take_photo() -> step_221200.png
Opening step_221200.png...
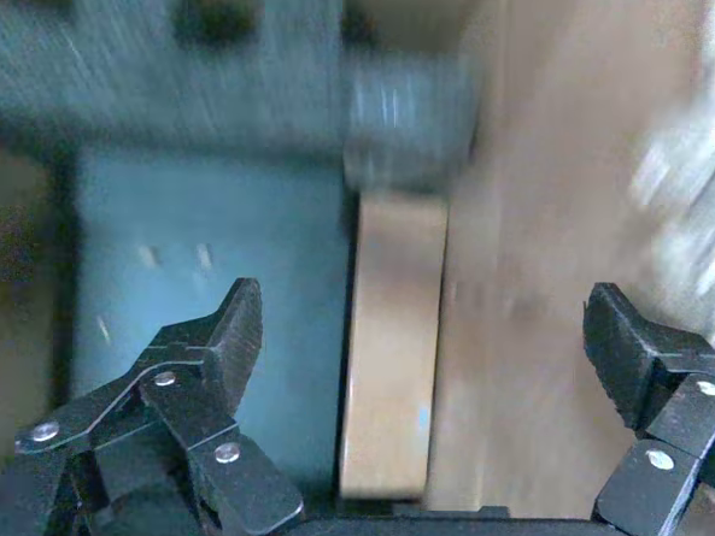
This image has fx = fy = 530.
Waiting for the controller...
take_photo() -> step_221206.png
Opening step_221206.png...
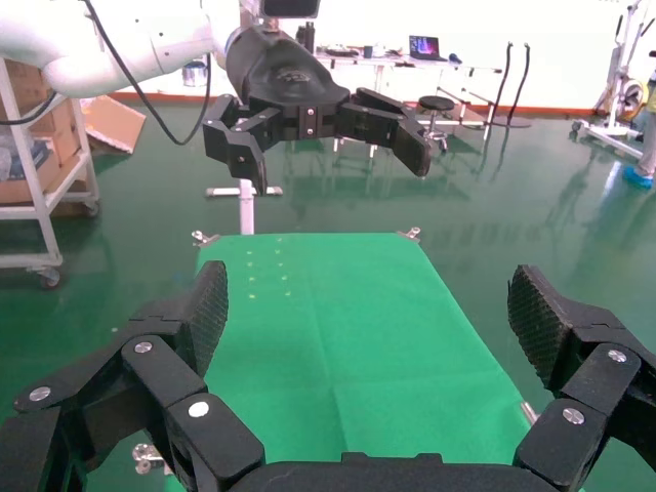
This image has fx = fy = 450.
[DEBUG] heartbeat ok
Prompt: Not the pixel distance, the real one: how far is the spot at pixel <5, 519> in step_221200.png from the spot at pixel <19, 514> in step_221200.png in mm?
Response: About 2 millimeters apart.

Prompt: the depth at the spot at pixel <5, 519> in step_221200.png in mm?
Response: The spot at pixel <5, 519> in step_221200.png sits about 77 millimeters away.

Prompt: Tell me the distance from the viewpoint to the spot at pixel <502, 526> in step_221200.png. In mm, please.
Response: The depth is 69 millimeters.

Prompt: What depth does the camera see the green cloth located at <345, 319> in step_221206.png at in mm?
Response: 902 millimeters from the camera.

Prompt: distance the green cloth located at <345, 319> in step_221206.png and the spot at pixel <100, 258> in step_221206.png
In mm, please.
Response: They're about 1503 millimeters apart.

